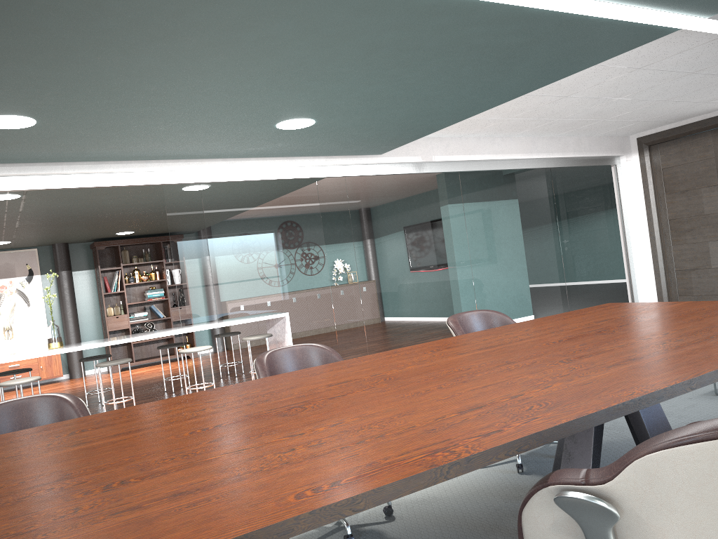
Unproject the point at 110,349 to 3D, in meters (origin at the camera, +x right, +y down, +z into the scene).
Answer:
(-3.72, 1.20, 9.30)

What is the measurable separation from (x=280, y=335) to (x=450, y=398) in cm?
343

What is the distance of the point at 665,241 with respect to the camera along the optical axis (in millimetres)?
7025

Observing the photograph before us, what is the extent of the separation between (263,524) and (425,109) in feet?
11.1

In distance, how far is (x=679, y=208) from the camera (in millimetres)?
6850

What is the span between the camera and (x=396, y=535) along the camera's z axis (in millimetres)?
2485

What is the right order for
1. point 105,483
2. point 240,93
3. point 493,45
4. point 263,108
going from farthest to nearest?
point 263,108
point 240,93
point 493,45
point 105,483

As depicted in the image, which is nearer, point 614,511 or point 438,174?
point 614,511

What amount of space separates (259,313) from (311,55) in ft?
8.44

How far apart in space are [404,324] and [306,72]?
3047 mm

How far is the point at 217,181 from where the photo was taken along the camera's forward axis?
476 centimetres

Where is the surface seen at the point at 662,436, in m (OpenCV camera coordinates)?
(0.50, 0.28, 1.03)

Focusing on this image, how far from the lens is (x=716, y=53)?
417 cm

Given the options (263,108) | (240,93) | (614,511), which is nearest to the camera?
(614,511)

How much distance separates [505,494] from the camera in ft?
9.05

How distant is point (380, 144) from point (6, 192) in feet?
9.77

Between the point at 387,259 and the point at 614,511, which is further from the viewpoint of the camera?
the point at 387,259

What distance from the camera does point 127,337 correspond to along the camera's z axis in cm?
609

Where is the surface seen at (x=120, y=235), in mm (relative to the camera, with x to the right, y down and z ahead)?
(-3571, -510, 9327)

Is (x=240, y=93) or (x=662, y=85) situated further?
(x=662, y=85)

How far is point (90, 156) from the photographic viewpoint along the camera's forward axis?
4078 mm

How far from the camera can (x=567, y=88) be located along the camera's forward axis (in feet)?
15.0

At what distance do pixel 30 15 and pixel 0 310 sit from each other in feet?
27.1
